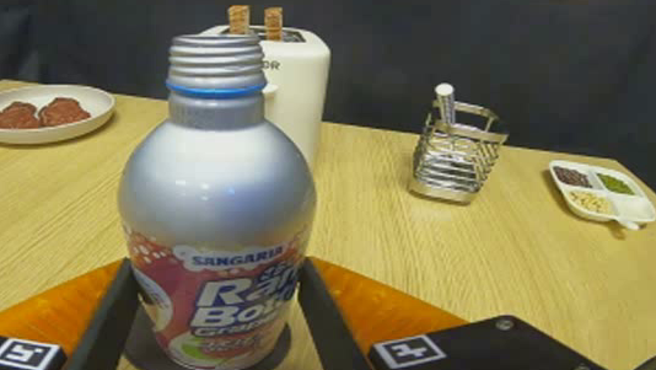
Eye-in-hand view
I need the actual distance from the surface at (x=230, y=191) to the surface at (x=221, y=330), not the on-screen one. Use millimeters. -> About 69 mm.
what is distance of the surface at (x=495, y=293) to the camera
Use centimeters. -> I'd estimate 29.6 cm.
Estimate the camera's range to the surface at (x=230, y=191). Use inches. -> Roughly 4.1 in from the viewpoint.
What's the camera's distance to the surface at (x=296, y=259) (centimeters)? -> Looks like 13.5 cm.
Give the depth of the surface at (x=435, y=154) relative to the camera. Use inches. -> I'd estimate 17.3 in.
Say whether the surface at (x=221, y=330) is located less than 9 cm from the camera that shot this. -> nope
